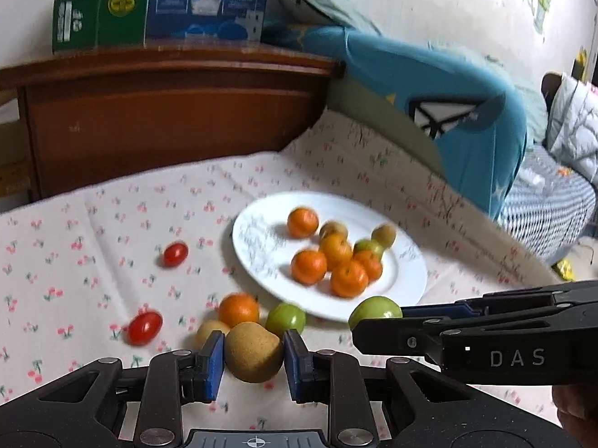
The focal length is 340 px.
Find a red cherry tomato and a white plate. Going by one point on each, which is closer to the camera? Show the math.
Red cherry tomato: pixel (144, 328), depth ≈ 22.8 cm
White plate: pixel (265, 247), depth ≈ 33.1 cm
Compare the depths: 22.8 < 33.1
Closer to the camera: red cherry tomato
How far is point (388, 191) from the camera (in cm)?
43.4
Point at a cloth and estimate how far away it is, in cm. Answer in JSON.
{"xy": [30, 294], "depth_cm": 24.5}
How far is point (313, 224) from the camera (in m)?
0.348
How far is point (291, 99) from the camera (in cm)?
48.6
